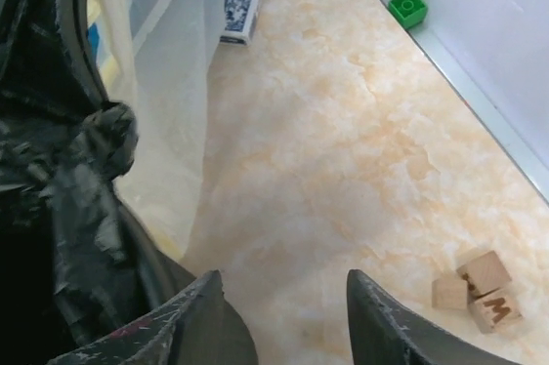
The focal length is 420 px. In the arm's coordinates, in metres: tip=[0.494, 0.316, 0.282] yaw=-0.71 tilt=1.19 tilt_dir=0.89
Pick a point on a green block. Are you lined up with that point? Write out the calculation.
Green block: at (408, 8)
Going straight down, the gripper lands at: (311, 330)
Offset right in the picture ~ 0.118 m
Offset up in the picture ~ 0.354 m
Picture right, in the arm's axes = (cos(yaw), sin(yaw)) = (cos(-0.71), sin(-0.71)) = (0.758, -0.652)
Picture up, in the arm's axes = (-sin(yaw), cos(yaw)) = (0.652, 0.758)
Move = offset right * picture right + offset up * picture up = 0.118 * (0.758, -0.652) + 0.354 * (0.652, 0.758) = (0.320, 0.191) m
New position = tip + move = (0.494, 0.316) + (0.320, 0.191) = (0.814, 0.507) m
Length of the move = sqrt(0.320**2 + 0.191**2) = 0.373 m
Lined up (within 0.02 m)? 0.373 >= 0.02, so no
